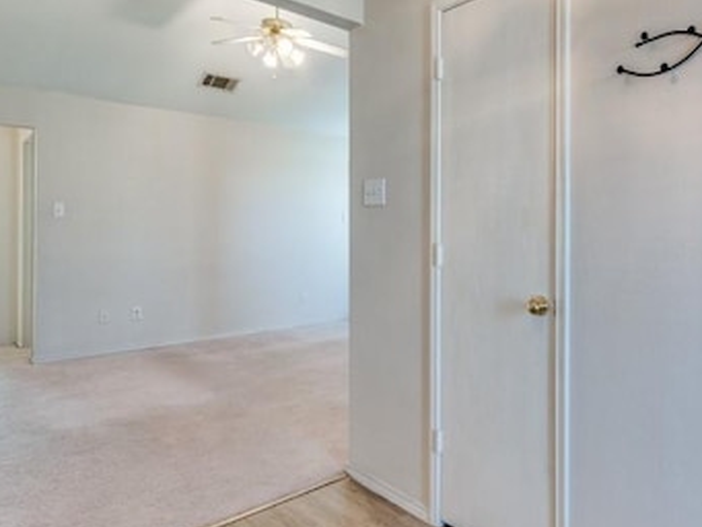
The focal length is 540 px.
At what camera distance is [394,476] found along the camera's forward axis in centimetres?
241

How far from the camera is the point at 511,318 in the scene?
1.84m

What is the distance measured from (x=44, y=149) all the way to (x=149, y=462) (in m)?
3.47

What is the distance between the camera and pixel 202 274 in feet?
20.5

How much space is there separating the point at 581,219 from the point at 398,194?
0.93 m

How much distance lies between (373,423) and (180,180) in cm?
426

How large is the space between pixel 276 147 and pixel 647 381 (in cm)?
577

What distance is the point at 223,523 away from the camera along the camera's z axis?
238 centimetres

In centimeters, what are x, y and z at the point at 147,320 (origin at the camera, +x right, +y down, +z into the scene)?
(-193, 55, 591)

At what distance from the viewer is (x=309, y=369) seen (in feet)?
15.8

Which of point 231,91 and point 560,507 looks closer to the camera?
point 560,507

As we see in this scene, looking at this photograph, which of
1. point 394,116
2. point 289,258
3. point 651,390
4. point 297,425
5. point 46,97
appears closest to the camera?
point 651,390

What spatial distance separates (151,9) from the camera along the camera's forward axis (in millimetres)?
4333

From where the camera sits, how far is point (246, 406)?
3.89 meters

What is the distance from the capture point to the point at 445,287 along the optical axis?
2098 mm

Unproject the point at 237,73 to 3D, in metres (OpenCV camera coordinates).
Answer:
(-1.02, -1.86, 5.45)

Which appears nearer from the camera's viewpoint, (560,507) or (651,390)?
(651,390)

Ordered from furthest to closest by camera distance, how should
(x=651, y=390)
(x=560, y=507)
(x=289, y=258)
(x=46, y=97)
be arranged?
(x=289, y=258), (x=46, y=97), (x=560, y=507), (x=651, y=390)

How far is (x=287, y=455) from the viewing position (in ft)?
9.89

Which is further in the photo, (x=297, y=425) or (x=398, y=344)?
(x=297, y=425)

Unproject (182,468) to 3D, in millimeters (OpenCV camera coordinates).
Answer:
(-791, 1017, 2952)

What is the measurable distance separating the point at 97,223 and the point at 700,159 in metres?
5.42

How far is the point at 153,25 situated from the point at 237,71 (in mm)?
963
